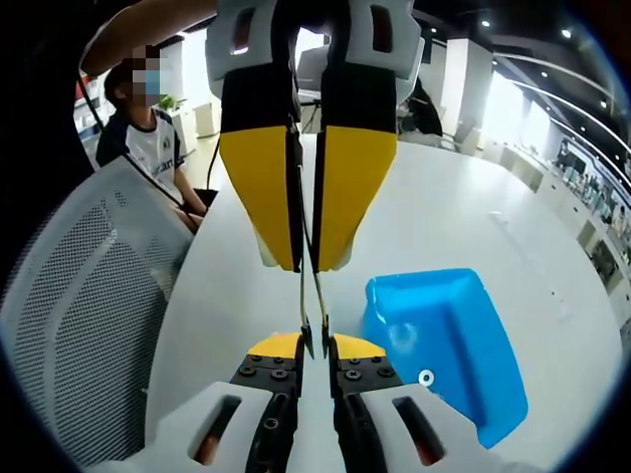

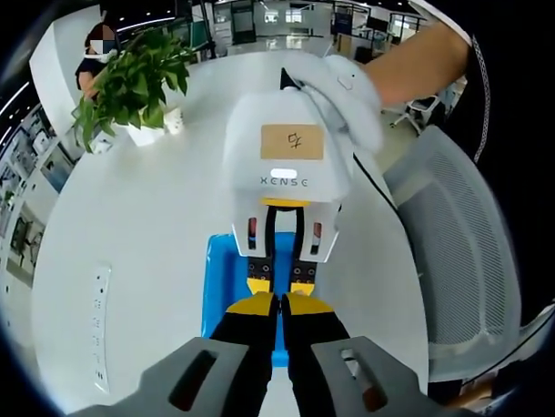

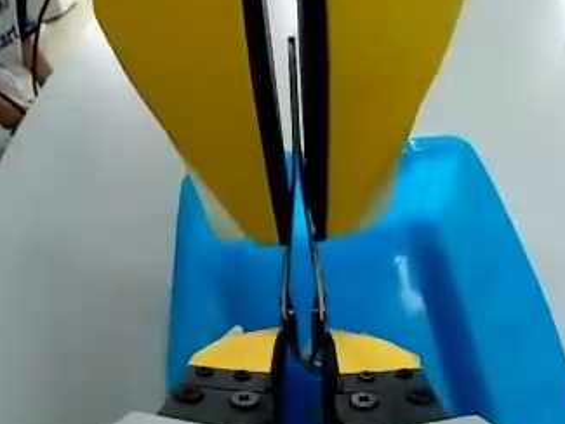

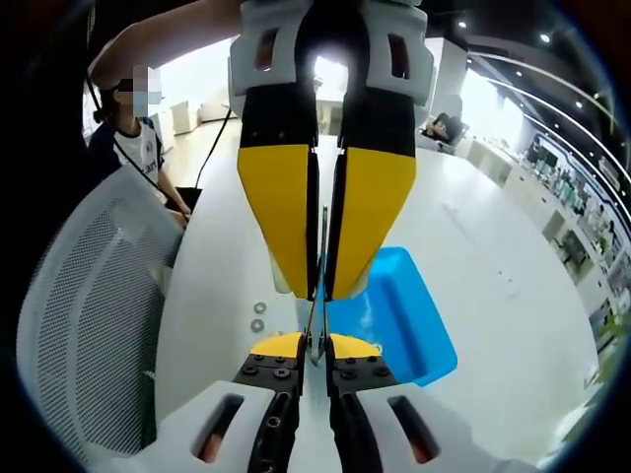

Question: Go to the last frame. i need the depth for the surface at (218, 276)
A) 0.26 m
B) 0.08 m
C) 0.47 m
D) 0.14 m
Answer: A)

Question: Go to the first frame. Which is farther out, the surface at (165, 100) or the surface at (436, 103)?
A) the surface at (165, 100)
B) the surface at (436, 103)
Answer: B)

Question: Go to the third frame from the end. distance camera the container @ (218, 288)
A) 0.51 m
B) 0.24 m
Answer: B)

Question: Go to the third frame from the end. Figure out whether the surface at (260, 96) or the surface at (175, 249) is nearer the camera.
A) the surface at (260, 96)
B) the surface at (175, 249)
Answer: A)

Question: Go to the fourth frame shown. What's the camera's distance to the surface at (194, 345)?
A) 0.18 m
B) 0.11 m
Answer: A)

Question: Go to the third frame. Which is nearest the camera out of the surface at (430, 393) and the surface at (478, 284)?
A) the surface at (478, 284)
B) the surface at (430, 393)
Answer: B)

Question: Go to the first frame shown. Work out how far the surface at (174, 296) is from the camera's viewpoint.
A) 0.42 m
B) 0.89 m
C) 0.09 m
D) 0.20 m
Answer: D)

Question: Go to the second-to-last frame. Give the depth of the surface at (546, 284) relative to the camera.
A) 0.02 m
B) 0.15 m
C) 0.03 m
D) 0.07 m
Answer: B)

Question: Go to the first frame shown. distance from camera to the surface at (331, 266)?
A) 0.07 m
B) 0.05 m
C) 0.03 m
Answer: A)

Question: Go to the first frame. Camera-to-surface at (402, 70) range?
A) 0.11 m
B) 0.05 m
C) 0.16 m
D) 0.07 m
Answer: B)

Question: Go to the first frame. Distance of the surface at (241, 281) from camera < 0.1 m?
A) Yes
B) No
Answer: B)

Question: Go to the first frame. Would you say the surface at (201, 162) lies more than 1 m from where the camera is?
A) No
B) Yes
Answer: B)

